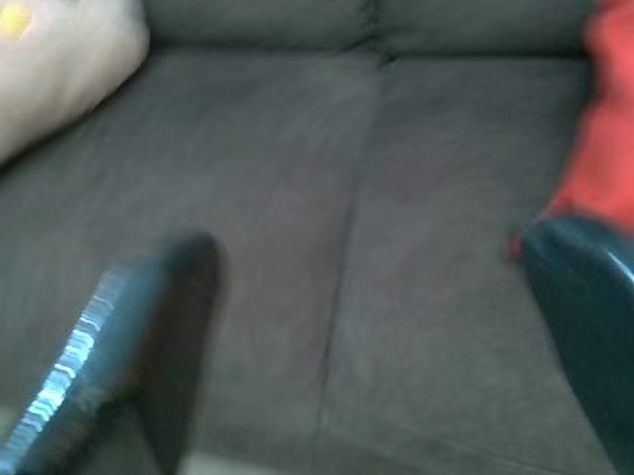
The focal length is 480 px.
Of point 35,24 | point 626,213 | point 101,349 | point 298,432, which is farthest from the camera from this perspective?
point 35,24

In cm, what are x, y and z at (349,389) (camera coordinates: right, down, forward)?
(2.7, 12.5, 39.5)

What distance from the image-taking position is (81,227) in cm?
44.9

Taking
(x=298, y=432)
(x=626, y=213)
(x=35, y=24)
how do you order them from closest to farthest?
(x=626, y=213)
(x=298, y=432)
(x=35, y=24)

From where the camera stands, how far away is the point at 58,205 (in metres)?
0.47

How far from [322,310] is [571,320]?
33.8 cm

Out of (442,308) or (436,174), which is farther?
(436,174)

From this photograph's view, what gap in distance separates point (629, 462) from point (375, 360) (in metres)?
0.33

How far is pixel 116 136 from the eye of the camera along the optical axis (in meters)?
0.53

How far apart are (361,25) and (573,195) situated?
39.2cm

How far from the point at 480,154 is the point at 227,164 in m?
0.26

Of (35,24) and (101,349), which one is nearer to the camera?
(101,349)

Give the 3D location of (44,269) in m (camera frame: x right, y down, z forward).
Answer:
(-0.250, 0.029, 0.434)

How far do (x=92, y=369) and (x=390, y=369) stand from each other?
1.162ft

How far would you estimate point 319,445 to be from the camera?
41.2cm

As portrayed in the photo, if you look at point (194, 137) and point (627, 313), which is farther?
point (194, 137)

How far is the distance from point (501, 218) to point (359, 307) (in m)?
0.15

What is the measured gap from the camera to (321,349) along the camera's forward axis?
0.41 m

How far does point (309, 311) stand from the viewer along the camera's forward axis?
1.364 feet

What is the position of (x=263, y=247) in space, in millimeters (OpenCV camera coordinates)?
(-48, 8, 437)

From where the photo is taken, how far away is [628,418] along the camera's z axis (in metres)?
0.07

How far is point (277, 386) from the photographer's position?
0.40m

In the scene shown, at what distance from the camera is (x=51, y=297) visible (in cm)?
42.4
